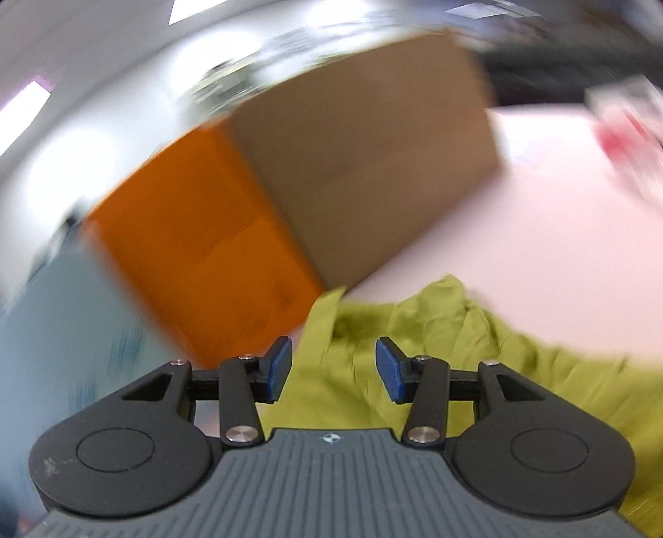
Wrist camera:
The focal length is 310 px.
Depth estimate for the spot at pixel (442, 153), please. Measure in millimetres. A rough figure will do. Return JSON.
=> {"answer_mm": 438}
Range to the spot at pixel (269, 152)? Measure in millimetres. A rough figure will do. Return JSON.
=> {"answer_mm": 331}
What is the distance between the camera and the spot at pixel (516, 379)? Measure in millimetres. A rough figure will do. Return JSON.
=> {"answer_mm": 83}
Between the spot at pixel (269, 152) and the spot at pixel (442, 153), what's the distance? Measure in millimetres. A rough figure will do. Return JSON.
=> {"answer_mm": 272}
